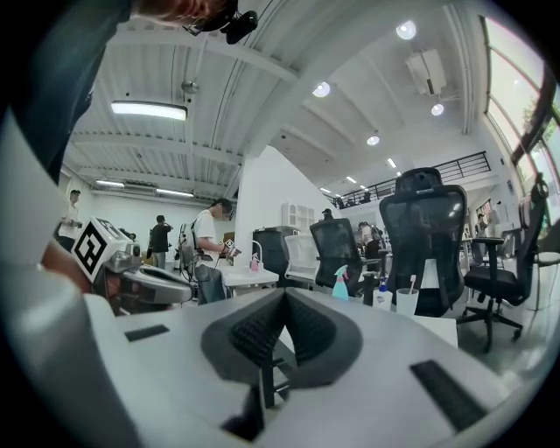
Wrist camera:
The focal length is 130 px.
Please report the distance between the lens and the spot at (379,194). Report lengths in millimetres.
5139 millimetres
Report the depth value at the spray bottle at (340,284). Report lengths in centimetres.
56.1 centimetres
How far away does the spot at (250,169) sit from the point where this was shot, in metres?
2.228 metres
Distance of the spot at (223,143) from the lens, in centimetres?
216.6 centimetres
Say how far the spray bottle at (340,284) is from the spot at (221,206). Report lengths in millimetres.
1286 millimetres
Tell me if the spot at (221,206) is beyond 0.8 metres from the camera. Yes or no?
yes
